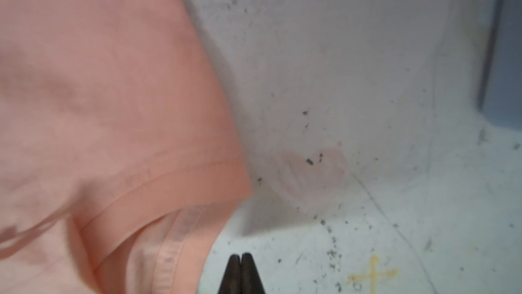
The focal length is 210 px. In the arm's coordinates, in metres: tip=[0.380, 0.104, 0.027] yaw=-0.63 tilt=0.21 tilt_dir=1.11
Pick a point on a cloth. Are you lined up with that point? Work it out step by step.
Cloth: at (97, 183)
Spot straight below the gripper: (238, 241)
Gap right in the picture ≈ -0.060 m
Gap up in the picture ≈ 0.035 m
Picture right, in the arm's axes = (cos(yaw), sin(yaw)) = (cos(-0.63), sin(-0.63)) = (0.808, -0.589)
Picture up, in the arm's axes = (-sin(yaw), cos(yaw)) = (0.589, 0.808)
Move = gap right · picture right + gap up · picture up = -0.060 · (0.808, -0.589) + 0.035 · (0.589, 0.808) = (-0.028, 0.064) m
Target = tip + move = (0.380, 0.104) + (-0.028, 0.064) = (0.352, 0.168) m
Length of the move = √((-0.028)² + 0.064²) = 0.070 m
Lined up (within 0.02 m)? 0.070 ≥ 0.02, so no
